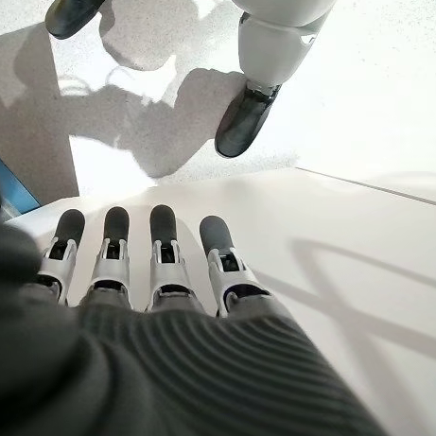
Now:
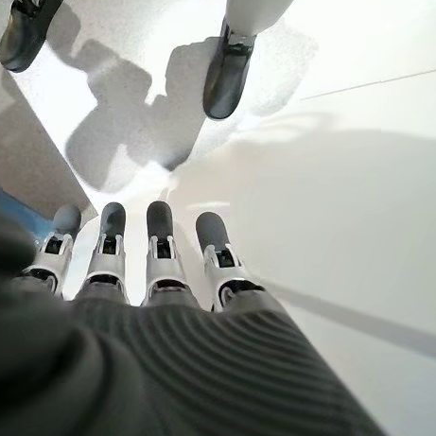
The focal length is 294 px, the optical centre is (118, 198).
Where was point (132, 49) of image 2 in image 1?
[167, 56]
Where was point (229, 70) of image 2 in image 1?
[245, 113]
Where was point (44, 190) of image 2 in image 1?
[38, 154]
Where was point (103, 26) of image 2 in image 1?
[149, 24]
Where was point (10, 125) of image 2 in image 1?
[31, 82]
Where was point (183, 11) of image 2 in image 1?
[228, 39]
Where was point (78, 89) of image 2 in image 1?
[104, 73]
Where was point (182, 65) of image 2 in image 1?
[207, 90]
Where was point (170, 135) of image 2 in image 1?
[171, 151]
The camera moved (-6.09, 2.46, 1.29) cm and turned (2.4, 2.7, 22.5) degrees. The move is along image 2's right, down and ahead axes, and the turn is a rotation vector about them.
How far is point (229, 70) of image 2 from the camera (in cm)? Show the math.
Match in image 1: (245, 113)
Lens distortion: small
With the camera's turn undone = (245, 113) rotated by (-2.4, -2.7, -22.5) degrees = (189, 89)
Shift in x = 189 − 229 = -40 px
Pixels from centre = 189 − 118 = 71 px
Depth = (focal length × move right − pixels from centre × move ahead) ÷ shift = (294 × (-6.09) − 71 × 1.29) ÷ (-40) = (-1790.46 − 91.59) ÷ (-40) = -1882.05 ÷ (-40) = 47.1 cm
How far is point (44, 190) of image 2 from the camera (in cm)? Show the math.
Match in image 1: (38, 154)
Lens distortion: small
With the camera's turn undone = (38, 154) rotated by (-2.4, -2.7, -22.5) degrees = (15, 203)
Shift in x = 15 − 44 = -29 px
Pixels from centre = 15 − 118 = -103 px
Depth = (focal length × move right − pixels from centre × move ahead) ÷ shift = (294 × (-6.09) − (-103) × 1.29) ÷ (-29) = (-1790.46 − (-132.87)) ÷ (-29) = -1657.59 ÷ (-29) = 57.2 cm
